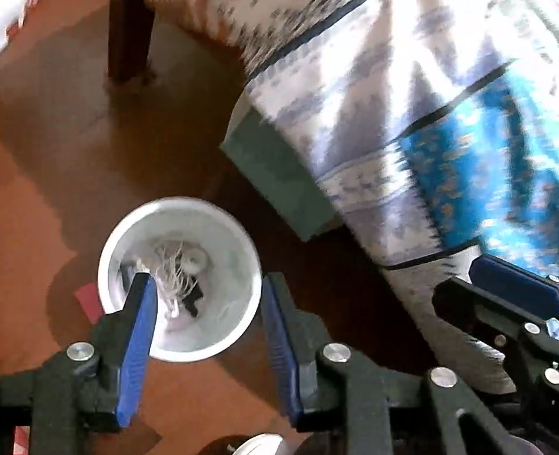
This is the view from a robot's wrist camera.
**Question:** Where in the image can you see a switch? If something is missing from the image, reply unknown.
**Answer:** unknown

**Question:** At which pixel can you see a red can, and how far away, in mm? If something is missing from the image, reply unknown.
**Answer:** unknown

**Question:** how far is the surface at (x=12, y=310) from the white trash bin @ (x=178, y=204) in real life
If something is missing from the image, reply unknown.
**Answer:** About 336 millimetres.

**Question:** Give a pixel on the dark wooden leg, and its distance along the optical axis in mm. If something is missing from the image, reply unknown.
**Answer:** (x=129, y=7), 381 millimetres

